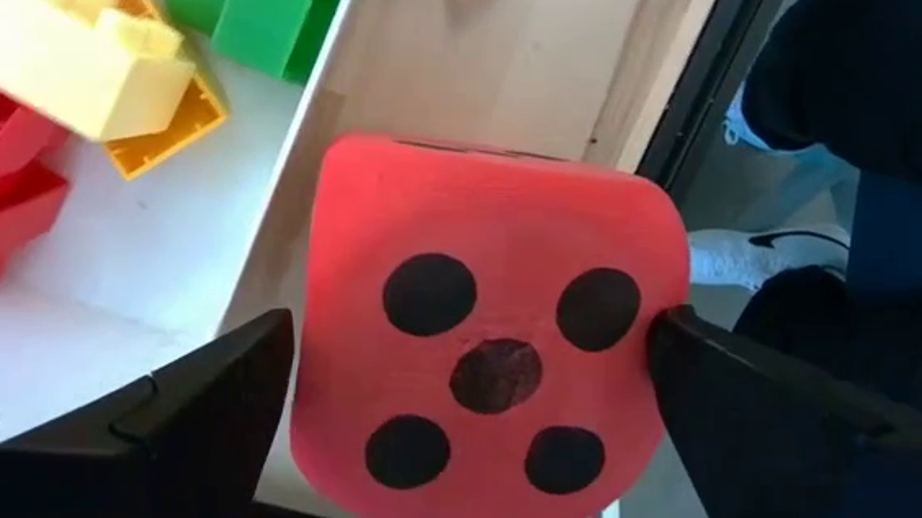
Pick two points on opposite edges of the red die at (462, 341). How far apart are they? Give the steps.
Real size ≈ 6.7 cm
Opposite edges: (305, 320), (646, 366)
Size in pixels = √((646 − 305)² + (366 − 320)²) = 344 px
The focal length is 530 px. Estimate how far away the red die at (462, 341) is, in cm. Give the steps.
Distance from the camera = focal length × real size ÷ size in pixels = 530 × 6.7 ÷ 344 = 10.3 cm
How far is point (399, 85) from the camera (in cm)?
16.2
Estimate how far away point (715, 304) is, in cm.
96.8
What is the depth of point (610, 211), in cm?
9.9
